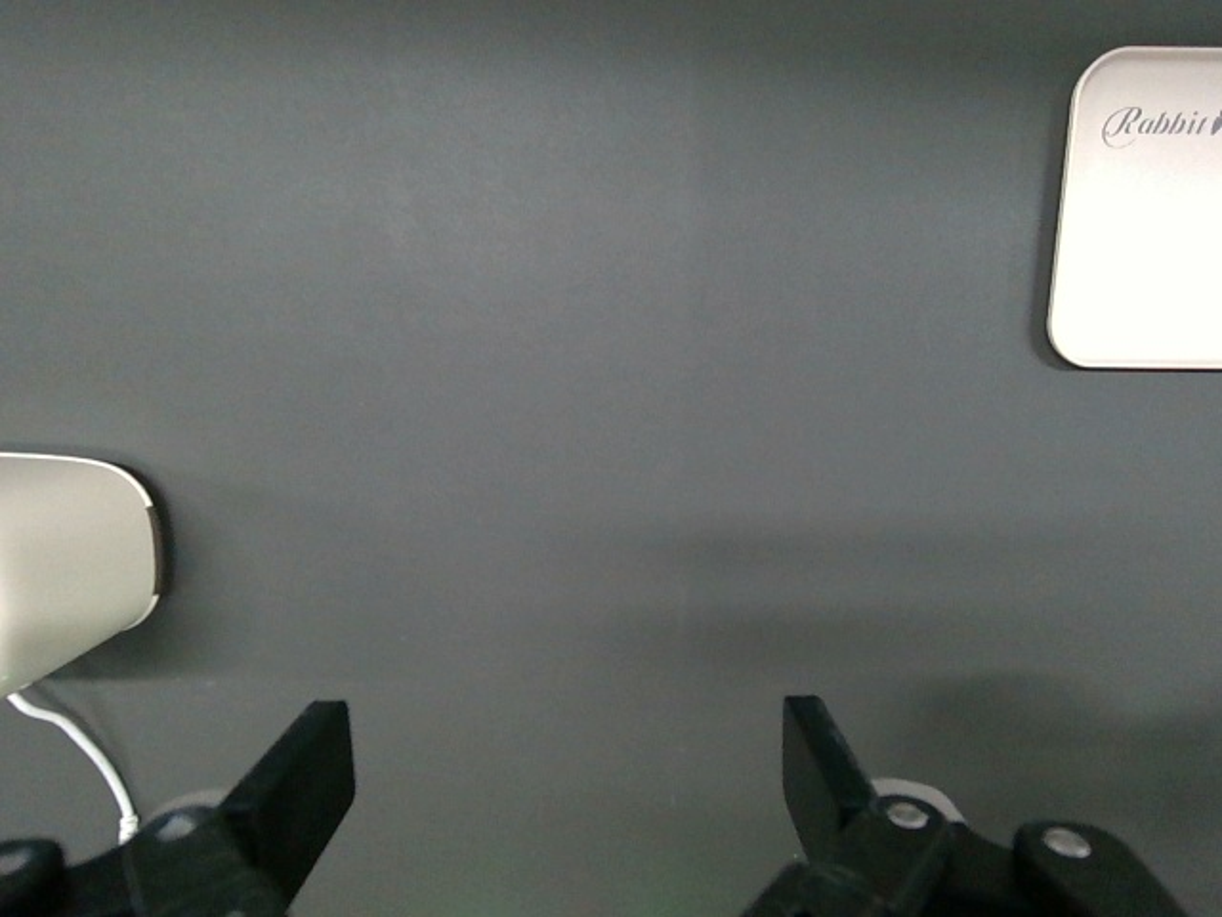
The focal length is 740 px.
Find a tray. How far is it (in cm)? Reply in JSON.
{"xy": [1144, 230], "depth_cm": 54.2}
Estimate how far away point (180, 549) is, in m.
0.582
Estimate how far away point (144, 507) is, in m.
0.557
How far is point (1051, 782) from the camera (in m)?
0.619
